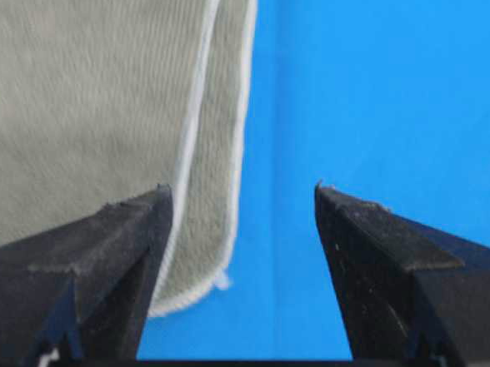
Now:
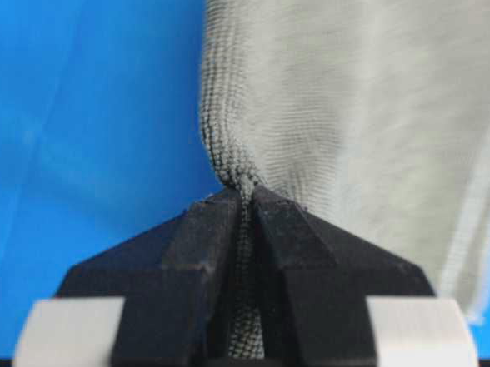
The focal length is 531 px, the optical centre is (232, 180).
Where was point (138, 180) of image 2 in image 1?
out of view
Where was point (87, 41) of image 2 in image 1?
out of view
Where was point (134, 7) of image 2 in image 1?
out of view
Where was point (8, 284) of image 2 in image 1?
out of view
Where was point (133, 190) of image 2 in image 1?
out of view
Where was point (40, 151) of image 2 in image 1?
out of view
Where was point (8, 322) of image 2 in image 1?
out of view
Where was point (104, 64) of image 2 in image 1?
out of view
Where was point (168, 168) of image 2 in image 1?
out of view
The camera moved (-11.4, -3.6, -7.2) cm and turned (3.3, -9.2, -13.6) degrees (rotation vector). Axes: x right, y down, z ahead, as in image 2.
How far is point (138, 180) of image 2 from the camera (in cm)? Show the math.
Match in image 1: out of view, so can't triangulate
Depth ≈ 26.8 cm
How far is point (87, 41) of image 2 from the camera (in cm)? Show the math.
Match in image 1: out of view, so can't triangulate
Depth ≈ 26.9 cm
